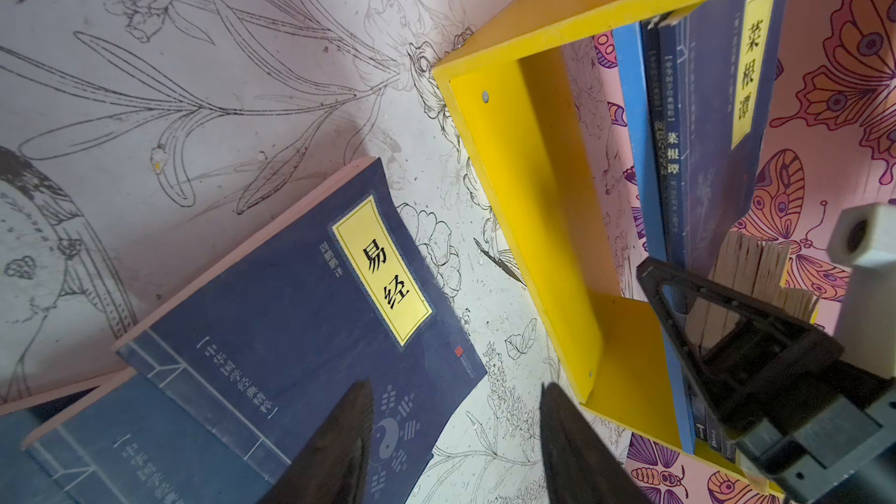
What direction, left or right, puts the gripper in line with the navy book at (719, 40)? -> Right
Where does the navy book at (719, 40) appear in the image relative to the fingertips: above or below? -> Above
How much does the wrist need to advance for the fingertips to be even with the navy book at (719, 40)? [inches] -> 5.5 inches
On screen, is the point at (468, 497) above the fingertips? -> No
